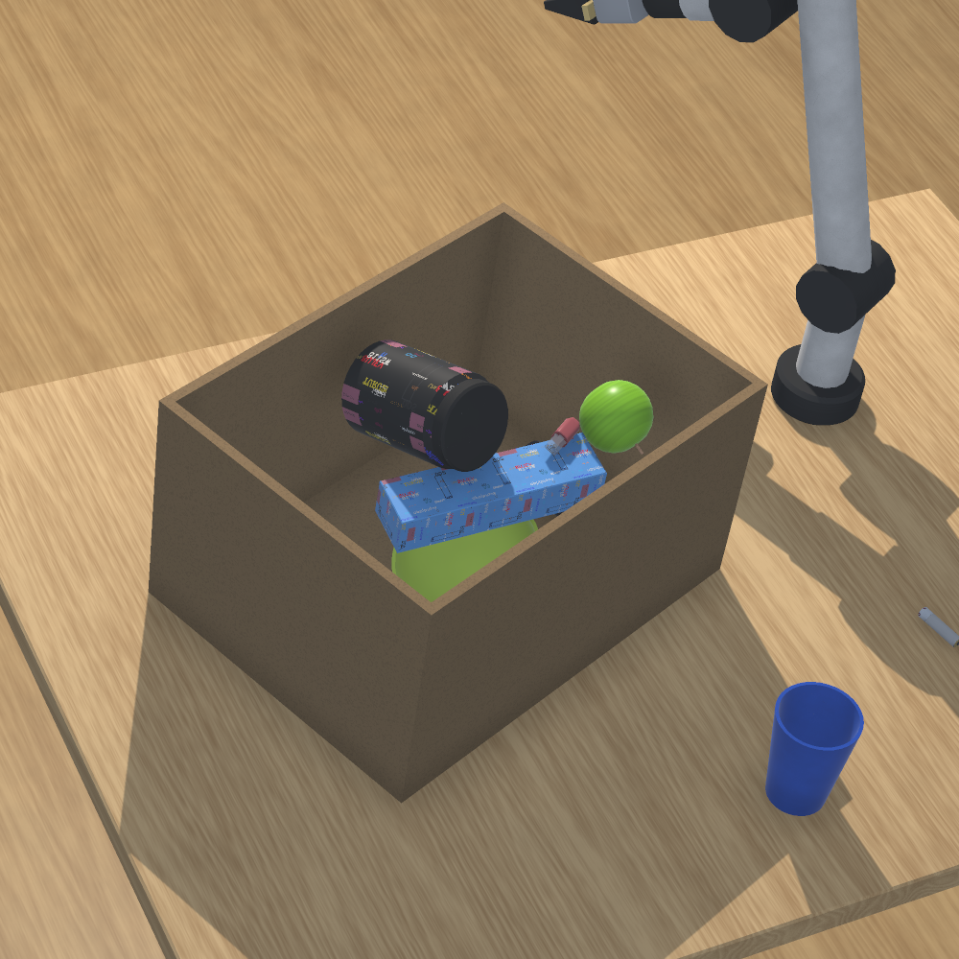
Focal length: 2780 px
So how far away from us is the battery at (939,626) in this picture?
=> Depth: 2.41 m.
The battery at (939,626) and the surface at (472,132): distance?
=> I'd say 1.92 m.
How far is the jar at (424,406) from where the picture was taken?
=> Estimated at 2.25 m.
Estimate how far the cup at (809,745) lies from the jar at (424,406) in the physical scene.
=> It comes to 0.41 m.
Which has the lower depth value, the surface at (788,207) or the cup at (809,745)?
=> Should be the cup at (809,745).
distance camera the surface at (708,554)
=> Roughly 2.40 m.
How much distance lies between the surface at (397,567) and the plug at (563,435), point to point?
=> Around 0.18 m, point to point.
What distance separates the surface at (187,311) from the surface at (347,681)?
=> The distance is about 1.70 m.
